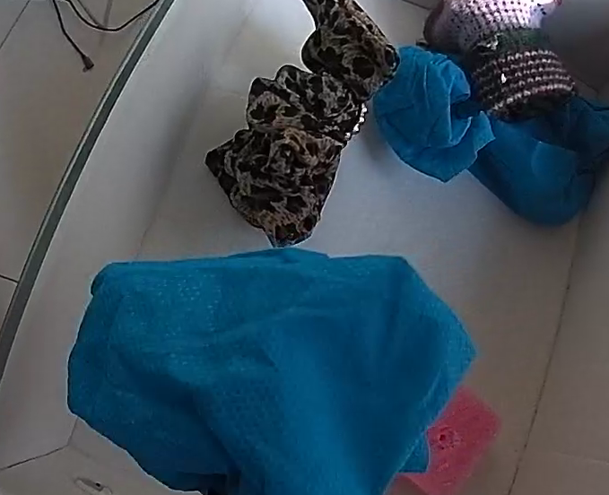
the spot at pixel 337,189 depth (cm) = 25.4
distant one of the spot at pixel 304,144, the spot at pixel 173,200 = spot at pixel 173,200
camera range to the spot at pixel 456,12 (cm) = 23.3
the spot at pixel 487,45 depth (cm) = 22.2
